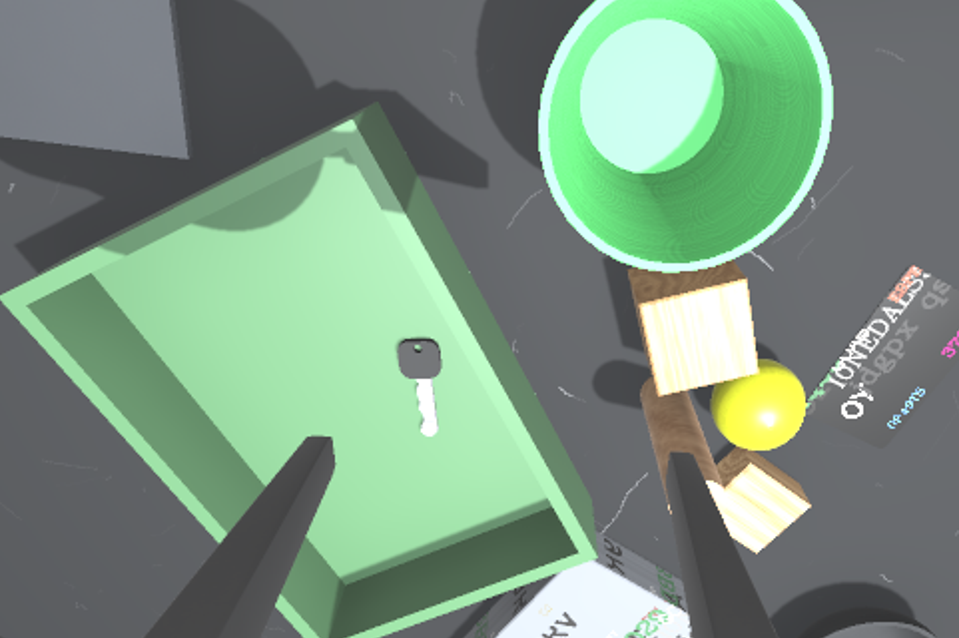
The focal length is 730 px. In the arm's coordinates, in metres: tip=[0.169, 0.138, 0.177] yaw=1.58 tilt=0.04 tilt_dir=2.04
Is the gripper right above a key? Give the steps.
Key: at (423, 373)
Where the gripper would land: (518, 231)
Offset right in the picture ≈ -0.043 m
Offset up in the picture ≈ -0.068 m
Picture right, in the arm's axes = (cos(yaw), sin(yaw)) = (cos(1.58), sin(1.58)) = (-0.009, 1.000)
Picture up, in the arm's axes = (-sin(yaw), cos(yaw)) = (-1.000, -0.009)
Move = offset right * picture right + offset up * picture up = -0.043 * (-0.009, 1.000) + (-0.068) * (-1.000, -0.009) = (0.068, -0.042) m
Target = tip + move = (0.169, 0.138) + (0.068, -0.042) = (0.237, 0.096) m
Length of the move = sqrt(0.068^2 + (-0.042)^2) = 0.080 m
Lined up (within 0.02 m)? 0.080 >= 0.02, so no
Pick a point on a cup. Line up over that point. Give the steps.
Cup: at (684, 116)
Where the gripper would land: (518, 231)
Offset right in the picture ≈ 0.065 m
Offset up in the picture ≈ 0.050 m
Picture right, in the arm's axes = (cos(yaw), sin(yaw)) = (cos(1.58), sin(1.58)) = (-0.009, 1.000)
Picture up, in the arm's axes = (-sin(yaw), cos(yaw)) = (-1.000, -0.009)
Move = offset right * picture right + offset up * picture up = 0.065 * (-0.009, 1.000) + 0.050 * (-1.000, -0.009) = (-0.051, 0.065) m
Target = tip + move = (0.169, 0.138) + (-0.051, 0.065) = (0.118, 0.203) m
Length of the move = sqrt((-0.051)^2 + 0.065^2) = 0.083 m
Lined up before moving (within 0.02 m)? 0.083 >= 0.02, so no
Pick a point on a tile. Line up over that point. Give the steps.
Tile: at (64, 30)
Where the gripper would land: (518, 231)
Offset right in the picture ≈ -0.167 m
Offset up in the picture ≈ 0.069 m
Picture right, in the arm's axes = (cos(yaw), sin(yaw)) = (cos(1.58), sin(1.58)) = (-0.009, 1.000)
Picture up, in the arm's axes = (-sin(yaw), cos(yaw)) = (-1.000, -0.009)
Move = offset right * picture right + offset up * picture up = -0.167 * (-0.009, 1.000) + 0.069 * (-1.000, -0.009) = (-0.067, -0.168) m
Target = tip + move = (0.169, 0.138) + (-0.067, -0.168) = (0.102, -0.030) m
Length of the move = sqrt((-0.067)^2 + (-0.168)^2) = 0.181 m
Lined up before moving (within 0.02 m)? 0.181 >= 0.02, so no
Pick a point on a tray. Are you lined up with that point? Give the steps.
Tray: at (318, 355)
Where the gripper would land: (518, 231)
Offset right in the picture ≈ -0.092 m
Offset up in the picture ≈ -0.062 m
Picture right, in the arm's axes = (cos(yaw), sin(yaw)) = (cos(1.58), sin(1.58)) = (-0.009, 1.000)
Picture up, in the arm's axes = (-sin(yaw), cos(yaw)) = (-1.000, -0.009)
Move = offset right * picture right + offset up * picture up = -0.092 * (-0.009, 1.000) + (-0.062) * (-1.000, -0.009) = (0.063, -0.091) m
Target = tip + move = (0.169, 0.138) + (0.063, -0.091) = (0.232, 0.047) m
Length of the move = sqrt(0.063^2 + (-0.091)^2) = 0.111 m
Lined up (within 0.02 m)? 0.111 >= 0.02, so no
